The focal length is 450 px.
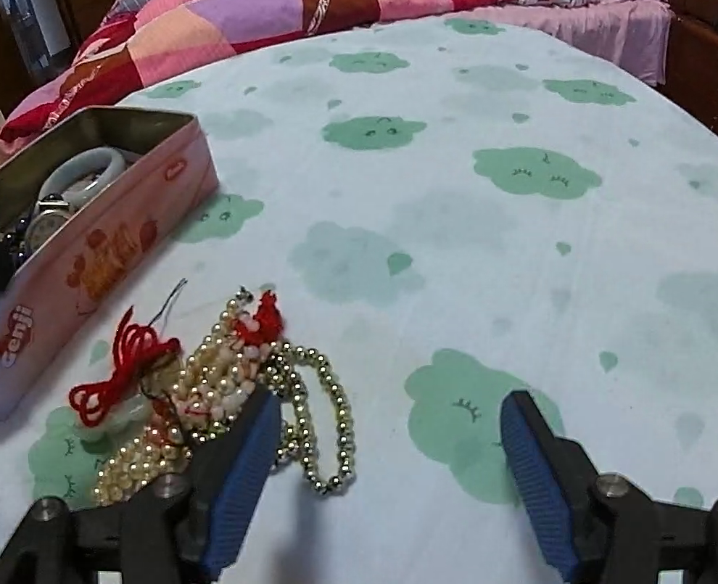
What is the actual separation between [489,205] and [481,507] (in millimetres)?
144

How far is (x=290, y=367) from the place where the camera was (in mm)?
163

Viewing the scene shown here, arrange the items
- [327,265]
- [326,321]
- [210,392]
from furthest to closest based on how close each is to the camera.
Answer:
1. [327,265]
2. [326,321]
3. [210,392]

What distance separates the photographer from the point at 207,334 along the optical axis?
0.181 m

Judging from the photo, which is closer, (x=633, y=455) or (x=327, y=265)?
(x=633, y=455)

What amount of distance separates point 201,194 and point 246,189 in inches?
1.10

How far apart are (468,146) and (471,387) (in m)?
0.155

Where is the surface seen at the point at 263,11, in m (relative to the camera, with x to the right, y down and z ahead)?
(-0.213, -0.598, 0.801)

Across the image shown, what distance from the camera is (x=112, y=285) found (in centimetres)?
20.7

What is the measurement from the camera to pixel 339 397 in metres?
0.153

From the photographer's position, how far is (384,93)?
304 mm

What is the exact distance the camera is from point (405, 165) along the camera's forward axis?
0.793 ft

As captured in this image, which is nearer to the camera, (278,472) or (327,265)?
(278,472)

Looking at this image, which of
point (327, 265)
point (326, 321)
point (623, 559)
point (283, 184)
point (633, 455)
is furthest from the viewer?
point (283, 184)

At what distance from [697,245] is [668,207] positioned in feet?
0.100

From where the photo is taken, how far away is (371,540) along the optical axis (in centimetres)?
11.9

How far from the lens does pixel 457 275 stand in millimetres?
185

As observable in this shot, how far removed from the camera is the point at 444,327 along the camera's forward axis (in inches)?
6.62

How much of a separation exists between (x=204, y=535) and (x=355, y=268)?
142 millimetres

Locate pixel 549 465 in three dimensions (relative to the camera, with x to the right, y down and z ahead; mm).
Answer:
(39, 36, 80)

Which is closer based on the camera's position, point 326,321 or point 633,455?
point 633,455

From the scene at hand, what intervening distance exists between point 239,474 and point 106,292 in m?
0.162

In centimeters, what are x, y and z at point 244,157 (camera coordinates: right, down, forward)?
(-7.5, -8.7, 27.4)
